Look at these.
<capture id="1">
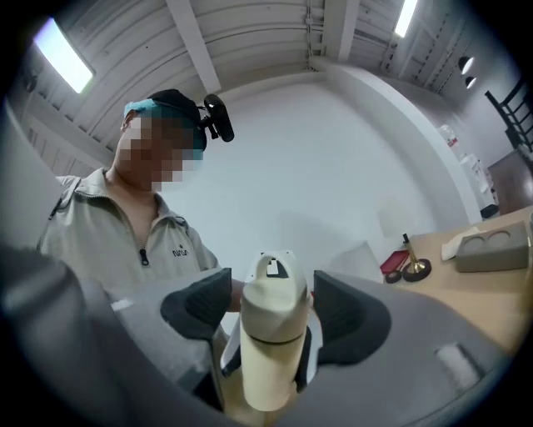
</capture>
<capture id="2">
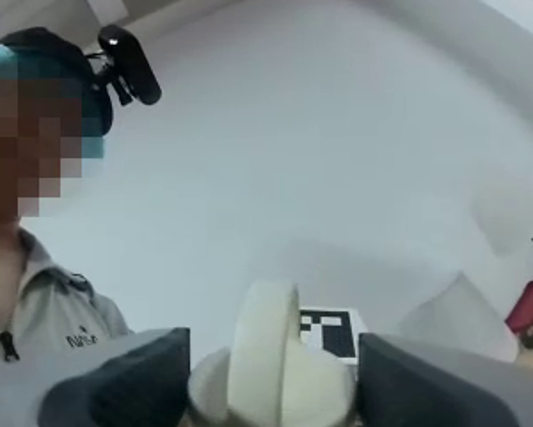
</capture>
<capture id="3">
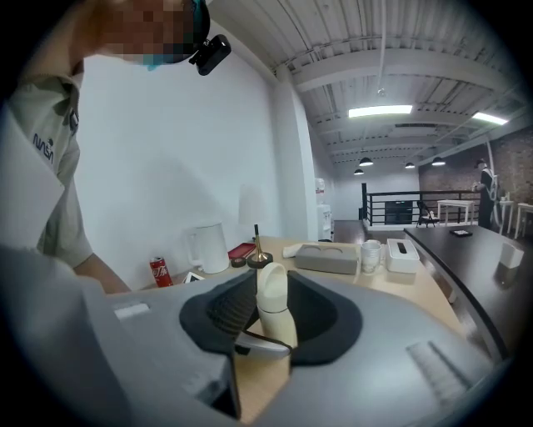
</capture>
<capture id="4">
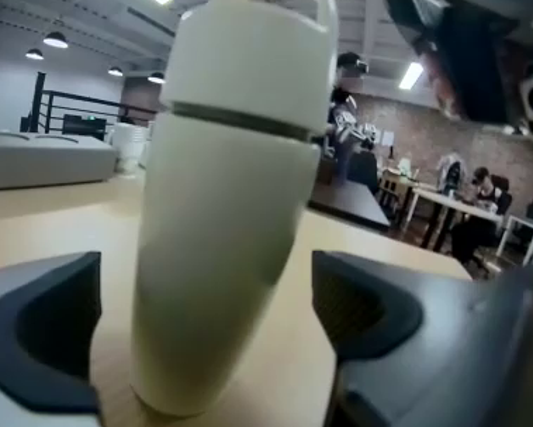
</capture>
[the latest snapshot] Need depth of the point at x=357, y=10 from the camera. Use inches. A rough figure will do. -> 81
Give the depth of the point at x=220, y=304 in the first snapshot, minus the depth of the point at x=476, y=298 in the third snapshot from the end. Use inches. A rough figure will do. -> -15
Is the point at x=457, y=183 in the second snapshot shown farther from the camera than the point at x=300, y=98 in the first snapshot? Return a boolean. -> False
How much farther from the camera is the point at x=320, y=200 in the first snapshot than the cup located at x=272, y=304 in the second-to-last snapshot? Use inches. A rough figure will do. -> 20
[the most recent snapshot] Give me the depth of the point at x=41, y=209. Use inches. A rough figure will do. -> 7
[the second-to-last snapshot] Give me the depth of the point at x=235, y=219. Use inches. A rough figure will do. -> 32
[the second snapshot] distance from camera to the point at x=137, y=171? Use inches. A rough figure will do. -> 33
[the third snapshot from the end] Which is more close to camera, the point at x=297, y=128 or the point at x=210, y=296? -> point at x=210, y=296
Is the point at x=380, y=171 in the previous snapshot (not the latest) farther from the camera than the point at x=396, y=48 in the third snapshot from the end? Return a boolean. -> True
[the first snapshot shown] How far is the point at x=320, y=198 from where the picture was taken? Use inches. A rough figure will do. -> 27
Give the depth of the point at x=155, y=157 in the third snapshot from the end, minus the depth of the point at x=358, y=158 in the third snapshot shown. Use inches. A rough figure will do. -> -129
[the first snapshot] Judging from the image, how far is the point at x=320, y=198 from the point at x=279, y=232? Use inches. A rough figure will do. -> 12
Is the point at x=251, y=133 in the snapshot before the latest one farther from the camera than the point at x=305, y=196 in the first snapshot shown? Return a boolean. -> True
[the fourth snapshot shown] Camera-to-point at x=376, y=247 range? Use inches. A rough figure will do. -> 16
